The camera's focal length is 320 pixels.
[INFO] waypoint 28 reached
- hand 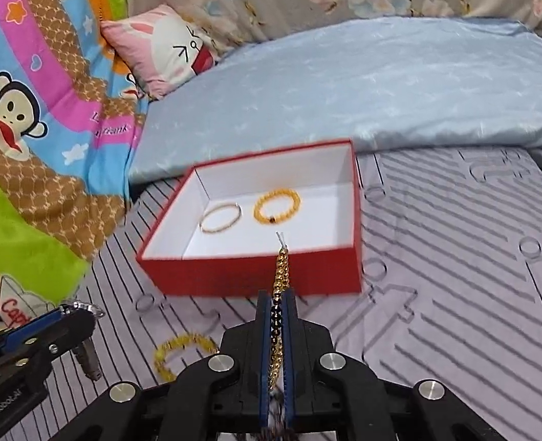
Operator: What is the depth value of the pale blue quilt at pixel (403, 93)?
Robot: 20.2 inches.
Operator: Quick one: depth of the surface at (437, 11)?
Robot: 33.6 inches.
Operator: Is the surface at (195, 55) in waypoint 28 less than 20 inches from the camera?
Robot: No.
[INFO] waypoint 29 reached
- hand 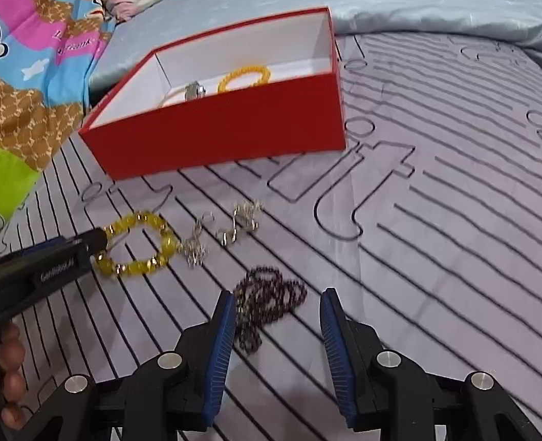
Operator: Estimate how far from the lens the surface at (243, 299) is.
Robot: 7.2 inches.
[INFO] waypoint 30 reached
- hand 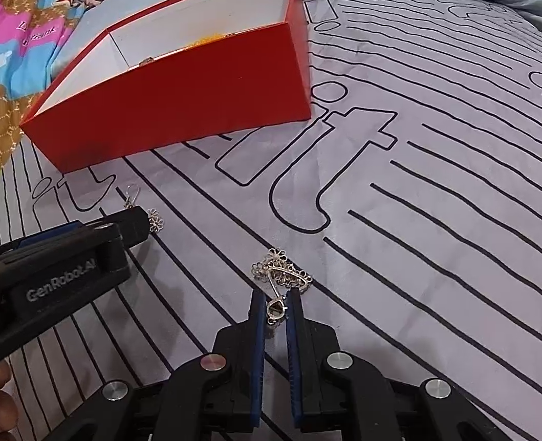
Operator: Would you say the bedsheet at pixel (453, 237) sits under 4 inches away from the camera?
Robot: No.
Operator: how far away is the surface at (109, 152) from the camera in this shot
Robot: 8.7 inches.
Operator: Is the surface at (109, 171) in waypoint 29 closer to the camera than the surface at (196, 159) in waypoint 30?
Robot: No.
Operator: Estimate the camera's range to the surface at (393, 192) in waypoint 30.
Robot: 5.8 inches.
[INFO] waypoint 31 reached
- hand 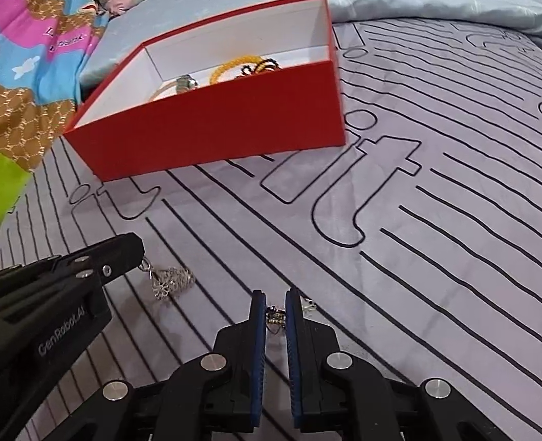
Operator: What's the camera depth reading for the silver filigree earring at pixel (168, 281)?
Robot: 7.4 inches.
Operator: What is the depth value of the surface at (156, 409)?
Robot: 2.4 inches.
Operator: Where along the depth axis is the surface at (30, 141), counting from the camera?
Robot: 16.5 inches.
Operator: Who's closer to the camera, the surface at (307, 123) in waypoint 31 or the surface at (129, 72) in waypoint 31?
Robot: The surface at (307, 123) in waypoint 31.
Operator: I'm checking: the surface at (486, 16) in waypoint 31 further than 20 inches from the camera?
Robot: No.
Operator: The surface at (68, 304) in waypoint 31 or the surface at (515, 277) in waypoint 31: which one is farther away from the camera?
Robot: The surface at (515, 277) in waypoint 31.
